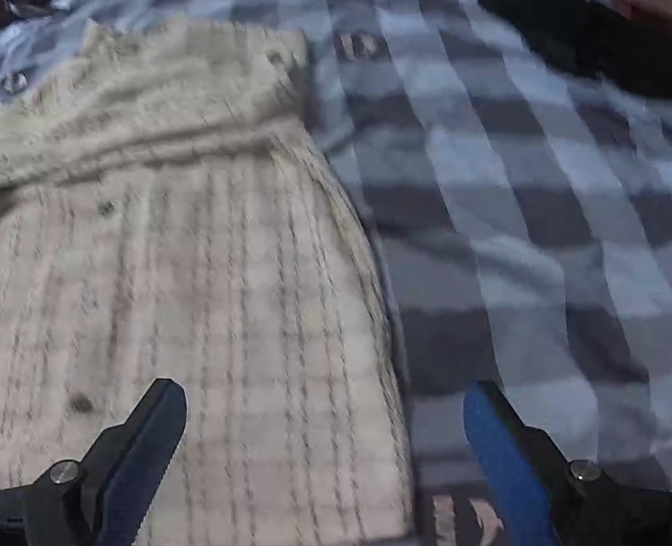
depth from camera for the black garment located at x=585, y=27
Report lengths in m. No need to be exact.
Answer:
approx. 0.49 m
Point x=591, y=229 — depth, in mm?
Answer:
approx. 375 mm
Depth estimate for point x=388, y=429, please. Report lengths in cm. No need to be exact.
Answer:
approx. 28 cm
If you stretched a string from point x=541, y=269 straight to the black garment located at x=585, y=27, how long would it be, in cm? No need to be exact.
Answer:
approx. 46 cm
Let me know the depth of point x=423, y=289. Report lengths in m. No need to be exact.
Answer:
approx. 0.35 m
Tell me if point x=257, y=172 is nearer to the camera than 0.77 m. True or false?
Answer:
true
